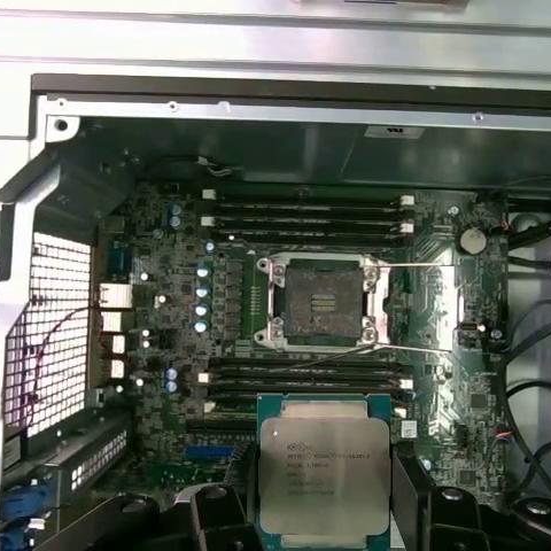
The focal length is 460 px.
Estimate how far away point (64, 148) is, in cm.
21.5
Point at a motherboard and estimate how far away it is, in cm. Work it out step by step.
Pixel: (243, 292)
Endpoints: (100, 339), (488, 343)
Span in pixels = sqrt((488 - 100)**2 + (343 - 339)**2) = 388 px
Physical span ~ 29.2 cm
Depth = focal length * physical span / span in pixels = 460 * 29.2 / 388 = 34.6 cm
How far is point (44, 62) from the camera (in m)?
0.37
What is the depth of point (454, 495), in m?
0.11
